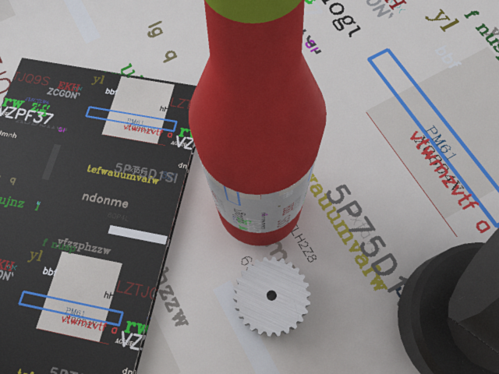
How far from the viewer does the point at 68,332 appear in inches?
11.42

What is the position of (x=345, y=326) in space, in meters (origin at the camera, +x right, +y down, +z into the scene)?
(0.064, 0.092, 0.296)

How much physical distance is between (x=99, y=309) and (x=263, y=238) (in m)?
0.117

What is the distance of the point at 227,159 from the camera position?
181 mm

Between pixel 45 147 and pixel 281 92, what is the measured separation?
243 mm

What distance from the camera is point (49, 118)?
13.47 inches

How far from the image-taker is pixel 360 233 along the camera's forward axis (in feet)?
1.038

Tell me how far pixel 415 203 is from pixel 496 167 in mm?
68

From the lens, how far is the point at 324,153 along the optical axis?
0.337 metres

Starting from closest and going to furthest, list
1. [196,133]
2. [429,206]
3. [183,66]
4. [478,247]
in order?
[196,133]
[478,247]
[429,206]
[183,66]

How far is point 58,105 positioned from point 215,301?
0.192 metres

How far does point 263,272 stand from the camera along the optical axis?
0.285 metres

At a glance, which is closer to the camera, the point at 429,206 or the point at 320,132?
the point at 320,132

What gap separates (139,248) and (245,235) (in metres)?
0.076

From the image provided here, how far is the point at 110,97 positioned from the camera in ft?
1.138

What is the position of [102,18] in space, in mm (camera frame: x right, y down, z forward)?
(-126, -145, 384)

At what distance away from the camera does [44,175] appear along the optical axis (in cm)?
32.7

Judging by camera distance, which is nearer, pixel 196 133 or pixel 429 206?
pixel 196 133

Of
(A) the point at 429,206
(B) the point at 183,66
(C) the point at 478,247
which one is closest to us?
(C) the point at 478,247

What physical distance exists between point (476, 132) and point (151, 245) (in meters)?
0.254

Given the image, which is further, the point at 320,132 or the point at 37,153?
the point at 37,153

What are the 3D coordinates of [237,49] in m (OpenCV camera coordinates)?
(-0.004, -0.040, 0.131)

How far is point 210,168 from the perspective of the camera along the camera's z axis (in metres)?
0.200
